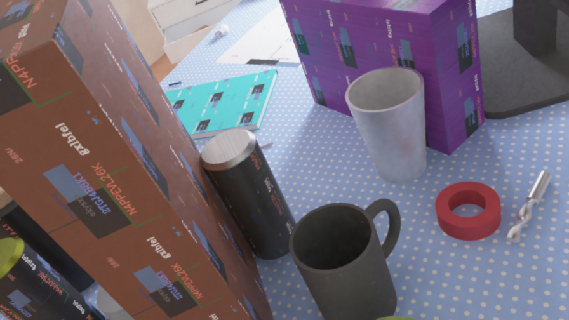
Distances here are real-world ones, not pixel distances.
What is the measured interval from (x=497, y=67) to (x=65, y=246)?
514 millimetres

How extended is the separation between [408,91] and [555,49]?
21.9cm

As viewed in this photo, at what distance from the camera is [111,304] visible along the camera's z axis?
44.5 centimetres

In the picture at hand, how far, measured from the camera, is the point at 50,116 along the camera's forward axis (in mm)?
197

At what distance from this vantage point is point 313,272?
324 millimetres

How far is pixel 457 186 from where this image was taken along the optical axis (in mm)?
430

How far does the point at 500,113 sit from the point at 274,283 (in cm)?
30.1

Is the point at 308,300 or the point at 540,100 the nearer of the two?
the point at 308,300

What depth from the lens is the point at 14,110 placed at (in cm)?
19.2

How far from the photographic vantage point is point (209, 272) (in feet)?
0.903

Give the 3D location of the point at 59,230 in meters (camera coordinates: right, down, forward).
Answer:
(-0.112, 0.035, 0.229)

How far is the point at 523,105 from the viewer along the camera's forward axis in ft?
1.623

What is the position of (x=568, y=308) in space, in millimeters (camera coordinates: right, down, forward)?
(208, 108, 338)

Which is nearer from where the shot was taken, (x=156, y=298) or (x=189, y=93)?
(x=156, y=298)

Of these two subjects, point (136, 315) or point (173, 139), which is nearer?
point (136, 315)

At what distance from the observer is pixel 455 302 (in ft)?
1.210

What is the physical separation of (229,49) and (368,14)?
48.2cm
